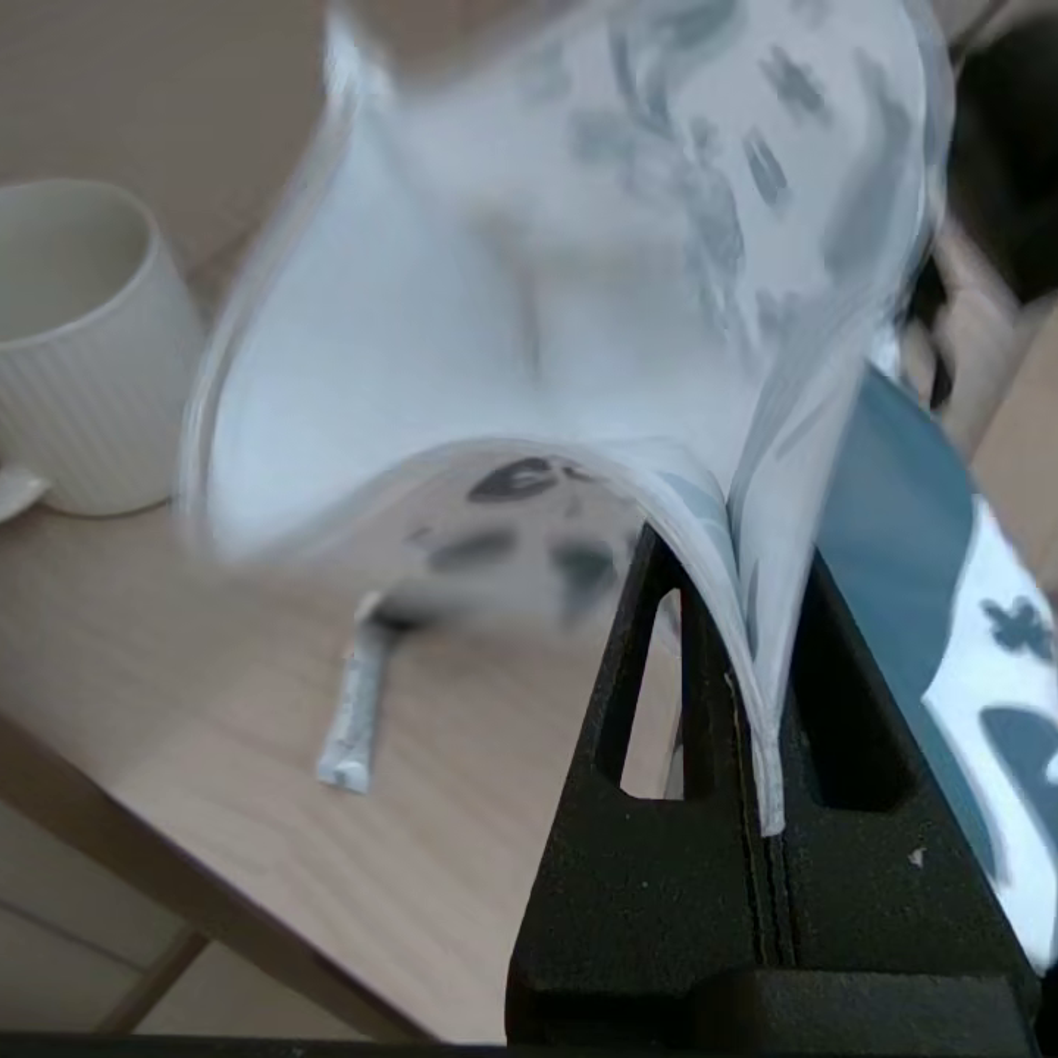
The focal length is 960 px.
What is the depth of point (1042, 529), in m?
1.260
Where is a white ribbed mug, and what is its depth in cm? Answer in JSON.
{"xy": [43, 353], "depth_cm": 32.1}
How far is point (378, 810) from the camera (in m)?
0.320
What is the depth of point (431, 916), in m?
0.301
